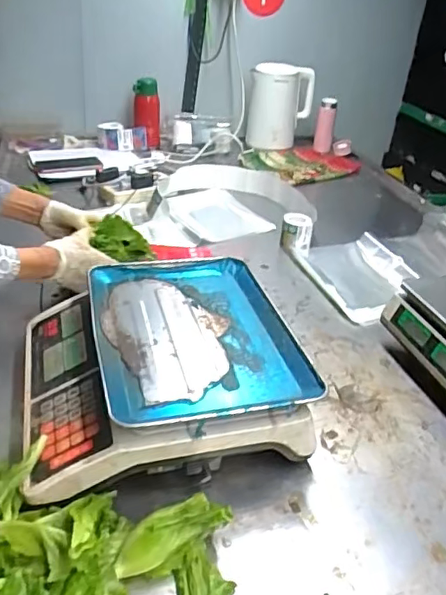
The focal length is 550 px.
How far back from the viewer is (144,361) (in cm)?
64.4

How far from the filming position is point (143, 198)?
1304mm

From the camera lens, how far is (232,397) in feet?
1.985

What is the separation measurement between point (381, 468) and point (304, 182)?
1043mm

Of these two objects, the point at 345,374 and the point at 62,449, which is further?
the point at 345,374

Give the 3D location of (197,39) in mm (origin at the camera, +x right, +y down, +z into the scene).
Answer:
(-79, -802, 1664)

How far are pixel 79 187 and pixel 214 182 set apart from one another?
35.0 cm

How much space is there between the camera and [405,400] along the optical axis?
765 mm

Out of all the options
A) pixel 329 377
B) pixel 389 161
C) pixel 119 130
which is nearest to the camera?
pixel 329 377

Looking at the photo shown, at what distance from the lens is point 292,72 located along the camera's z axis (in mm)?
1623

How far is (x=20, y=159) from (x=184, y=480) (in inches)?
50.74

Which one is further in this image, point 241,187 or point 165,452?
point 241,187

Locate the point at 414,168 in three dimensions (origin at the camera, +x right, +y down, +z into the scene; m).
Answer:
(0.690, -0.462, 1.940)

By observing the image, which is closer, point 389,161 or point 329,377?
point 329,377

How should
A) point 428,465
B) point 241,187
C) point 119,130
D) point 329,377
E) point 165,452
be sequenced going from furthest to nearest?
point 119,130
point 241,187
point 329,377
point 428,465
point 165,452

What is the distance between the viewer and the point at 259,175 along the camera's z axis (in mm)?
1426

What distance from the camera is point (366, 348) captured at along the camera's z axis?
86.9 centimetres

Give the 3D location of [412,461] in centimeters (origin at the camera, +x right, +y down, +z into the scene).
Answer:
(23.2, 20.1, 67.4)

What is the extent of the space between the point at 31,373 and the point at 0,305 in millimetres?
374

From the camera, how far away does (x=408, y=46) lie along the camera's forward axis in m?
1.912

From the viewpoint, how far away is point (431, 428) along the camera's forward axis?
72.6 centimetres

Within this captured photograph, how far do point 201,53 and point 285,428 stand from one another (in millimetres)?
1424

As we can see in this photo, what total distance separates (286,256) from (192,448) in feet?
2.048
